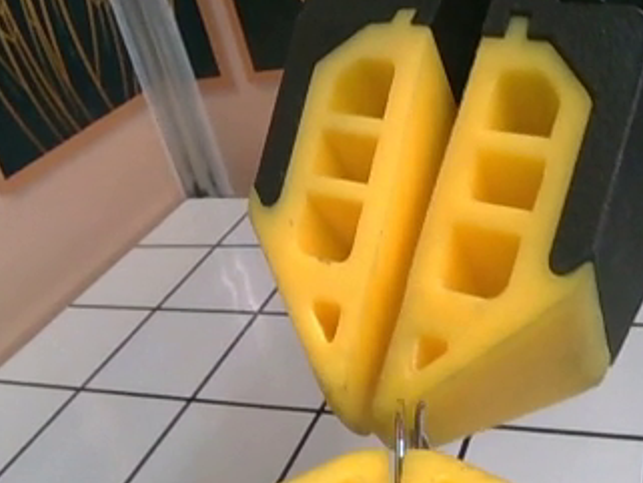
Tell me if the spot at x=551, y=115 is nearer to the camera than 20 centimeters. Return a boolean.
True
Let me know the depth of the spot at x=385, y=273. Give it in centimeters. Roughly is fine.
12
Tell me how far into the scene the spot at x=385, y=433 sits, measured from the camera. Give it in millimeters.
117
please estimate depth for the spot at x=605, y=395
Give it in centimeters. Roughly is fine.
45
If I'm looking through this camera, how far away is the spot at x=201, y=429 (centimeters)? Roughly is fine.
53
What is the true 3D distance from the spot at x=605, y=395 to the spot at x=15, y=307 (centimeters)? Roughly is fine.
52
